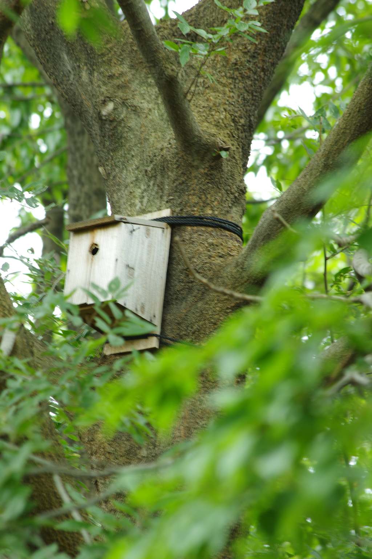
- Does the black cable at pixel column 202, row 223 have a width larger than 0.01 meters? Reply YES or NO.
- YES
